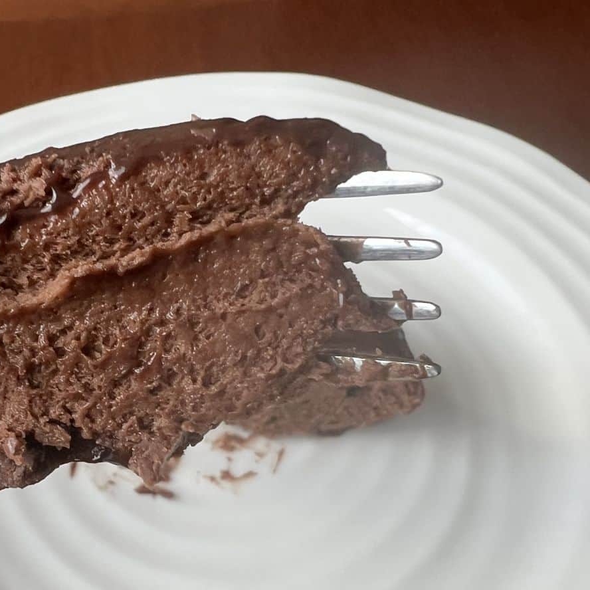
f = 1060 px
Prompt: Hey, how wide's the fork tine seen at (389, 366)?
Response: roughly 0.1 inches

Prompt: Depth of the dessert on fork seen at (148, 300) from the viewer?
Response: roughly 4.8 inches

